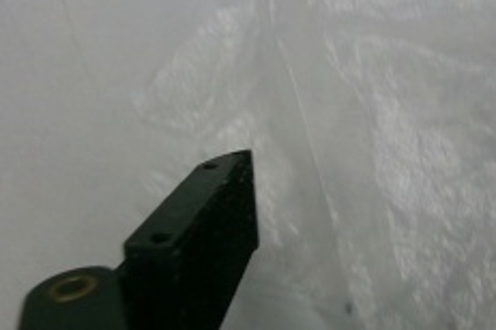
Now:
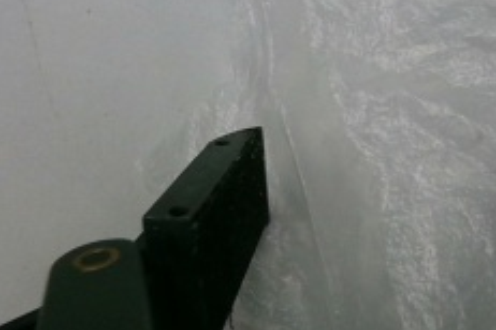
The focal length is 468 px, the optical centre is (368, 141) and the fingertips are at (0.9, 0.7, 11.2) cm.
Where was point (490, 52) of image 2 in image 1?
[465, 7]
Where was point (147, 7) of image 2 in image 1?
out of view
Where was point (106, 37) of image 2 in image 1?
[133, 9]
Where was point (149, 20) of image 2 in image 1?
out of view
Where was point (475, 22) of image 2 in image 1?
out of view
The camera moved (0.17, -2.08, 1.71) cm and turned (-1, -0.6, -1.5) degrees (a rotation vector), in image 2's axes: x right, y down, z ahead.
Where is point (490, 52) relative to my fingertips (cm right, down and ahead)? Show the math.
In image 1: (465, 7)
Lens distortion: small
Corrected for the turn = (465, 7) rotated by (1, 0.6, 1.5) degrees = (474, 0)
Disparity in y = 0 - 52 = -52 px
Pixels from centre = 0 - 141 = -141 px
Depth = (focal length * move down - pixels from centre * move ahead) / disparity = (468 * (-2.08) - (-141) * 1.71) / (-52) = (-973.44 - (-241.11)) / (-52) = -732.33 / (-52) = 14.1 cm
Right of the camera = (x - centre x) * depth / focal length = (490 - 368) * 14.1 / 468 = 3.7 cm
Down from the camera = (y - centre y) * depth / focal length = (52 - 141) * 14.1 / 468 = -2.7 cm
From the fingertips = (right, down, depth) - fingertips = (3.7, -2.7, 14.1) - (0.9, 0.7, 11.2) = (2.8, -3.4, 2.9) cm
If I closed now, would that point be between the fingertips? no
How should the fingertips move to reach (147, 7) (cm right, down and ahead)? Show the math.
In image 1: out of view, so can't triangulate
Estimated depth: about 14.1 cm
Right of the camera = (x - centre x) * depth / focal length = (147 - 368) * 14.1 / 468 = -6.7 cm
Down from the camera = (y - centre y) * depth / focal length = (7 - 141) * 14.1 / 468 = -4.0 cm
From the fingertips = (right, down, depth) - fingertips = (-6.7, -4.0, 14.1) - (0.9, 0.7, 11.2) = (-7.6, -4.7, 2.9) cm
If I closed now, would that point be between the fingertips? no
